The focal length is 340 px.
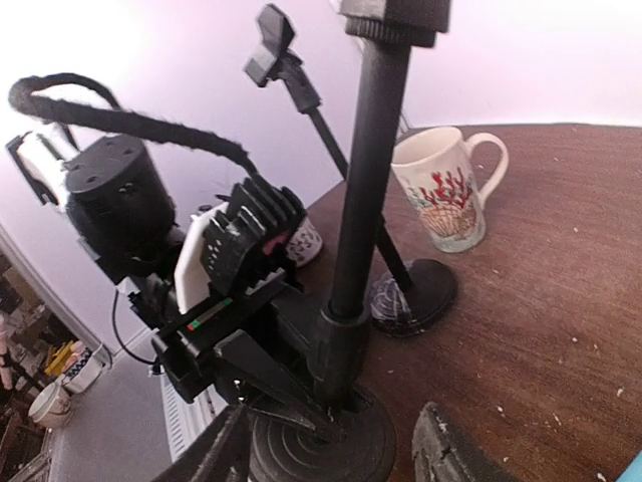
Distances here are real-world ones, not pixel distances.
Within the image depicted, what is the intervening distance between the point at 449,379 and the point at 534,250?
18.0 centimetres

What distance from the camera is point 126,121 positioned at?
87 mm

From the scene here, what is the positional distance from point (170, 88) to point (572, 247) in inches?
31.25

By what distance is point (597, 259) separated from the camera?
0.275m

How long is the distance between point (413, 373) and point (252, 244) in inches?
9.96

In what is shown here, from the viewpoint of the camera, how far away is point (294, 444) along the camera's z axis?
193mm

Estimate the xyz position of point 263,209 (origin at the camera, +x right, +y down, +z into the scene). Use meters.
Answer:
(-0.023, -0.011, 0.121)

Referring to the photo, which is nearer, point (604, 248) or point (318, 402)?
point (318, 402)

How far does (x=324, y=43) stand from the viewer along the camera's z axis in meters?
0.806

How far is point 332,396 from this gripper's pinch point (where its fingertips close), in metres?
0.060

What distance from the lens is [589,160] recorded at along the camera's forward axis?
0.393 metres

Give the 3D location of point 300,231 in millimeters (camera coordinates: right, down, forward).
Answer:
(-42, -12, 565)

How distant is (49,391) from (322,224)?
749 mm

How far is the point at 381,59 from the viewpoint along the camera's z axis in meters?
0.072

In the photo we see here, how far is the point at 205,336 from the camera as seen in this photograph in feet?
0.522

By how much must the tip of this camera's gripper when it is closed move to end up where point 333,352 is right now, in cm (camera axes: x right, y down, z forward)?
(0.1, -1.0, 3.5)

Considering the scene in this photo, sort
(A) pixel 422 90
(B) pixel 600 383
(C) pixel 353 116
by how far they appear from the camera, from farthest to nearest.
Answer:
1. (C) pixel 353 116
2. (A) pixel 422 90
3. (B) pixel 600 383

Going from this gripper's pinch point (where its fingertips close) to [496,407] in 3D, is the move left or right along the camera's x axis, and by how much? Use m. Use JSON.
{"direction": "right", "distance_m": 0.138}

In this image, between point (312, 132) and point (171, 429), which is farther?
point (312, 132)

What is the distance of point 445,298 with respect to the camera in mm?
346

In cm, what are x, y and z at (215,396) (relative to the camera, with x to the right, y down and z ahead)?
(-15.3, 21.7, 41.9)

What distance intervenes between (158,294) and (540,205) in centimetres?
44.1

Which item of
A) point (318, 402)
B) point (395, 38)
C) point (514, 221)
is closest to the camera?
point (395, 38)

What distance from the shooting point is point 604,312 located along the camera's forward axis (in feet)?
0.759

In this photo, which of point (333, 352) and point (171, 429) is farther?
point (171, 429)

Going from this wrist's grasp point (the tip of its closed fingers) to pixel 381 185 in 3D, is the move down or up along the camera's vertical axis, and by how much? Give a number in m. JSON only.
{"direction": "up", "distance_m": 0.070}

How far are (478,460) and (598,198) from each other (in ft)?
1.402
